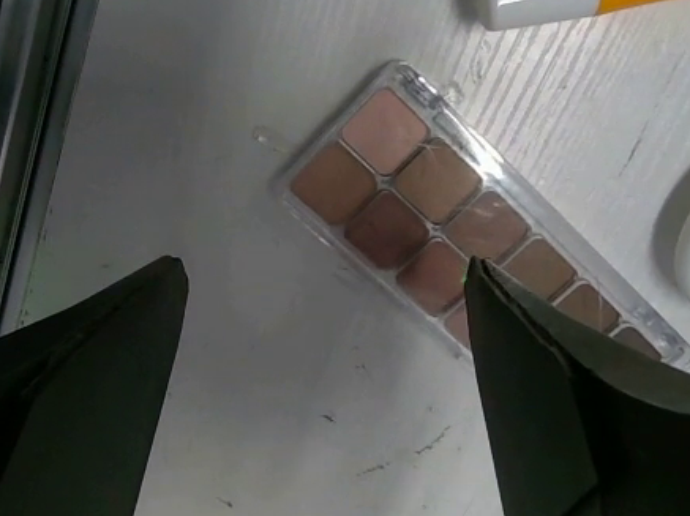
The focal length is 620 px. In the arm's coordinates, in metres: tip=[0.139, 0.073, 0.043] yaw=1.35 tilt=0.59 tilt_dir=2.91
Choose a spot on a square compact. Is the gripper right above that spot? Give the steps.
Square compact: at (400, 185)
Where the gripper would land: (327, 222)
Gap right in the image ≈ 0.021 m
Gap up in the image ≈ 0.012 m
Image right, in the arm's axes = (cos(yaw), sin(yaw)) = (cos(1.35), sin(1.35)) = (0.219, 0.976)
Image up, in the arm's axes = (-sin(yaw), cos(yaw)) = (-0.976, 0.219)
Move = gap right × image right + gap up × image up = 0.021 × (0.219, 0.976) + 0.012 × (-0.976, 0.219) = (-0.007, 0.023) m
New position = tip + move = (0.139, 0.073) + (-0.007, 0.023) = (0.132, 0.096) m
Distance to move = √((-0.007)² + 0.023²) = 0.024 m
Lined up (within 0.02 m)? 0.024 ≥ 0.02, so no
